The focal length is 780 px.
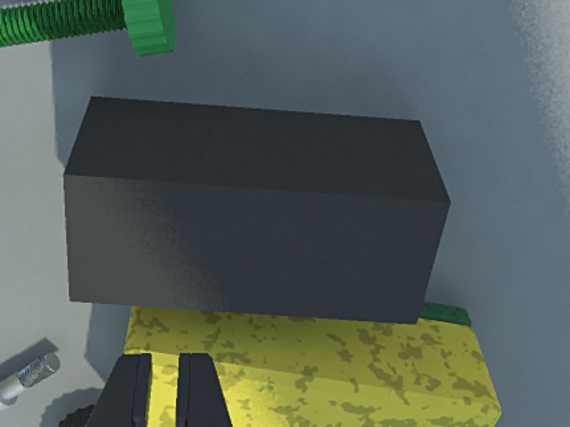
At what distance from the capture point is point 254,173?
156mm

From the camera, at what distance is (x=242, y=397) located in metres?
0.182

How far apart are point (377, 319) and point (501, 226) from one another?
49 millimetres

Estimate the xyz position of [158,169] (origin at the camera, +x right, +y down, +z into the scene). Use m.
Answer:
(-0.025, -0.009, 0.153)

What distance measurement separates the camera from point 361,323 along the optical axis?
7.89 inches

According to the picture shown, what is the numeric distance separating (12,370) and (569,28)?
0.570 ft

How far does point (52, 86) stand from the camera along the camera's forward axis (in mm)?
173

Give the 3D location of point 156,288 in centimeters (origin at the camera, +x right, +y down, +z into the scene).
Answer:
(-2.7, 1.6, 16.6)

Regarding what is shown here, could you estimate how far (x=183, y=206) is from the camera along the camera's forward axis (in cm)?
15.4

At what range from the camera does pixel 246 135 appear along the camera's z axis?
168 millimetres

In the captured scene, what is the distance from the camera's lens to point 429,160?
168 mm

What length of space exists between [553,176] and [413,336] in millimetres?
52

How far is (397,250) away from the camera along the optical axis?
162 millimetres
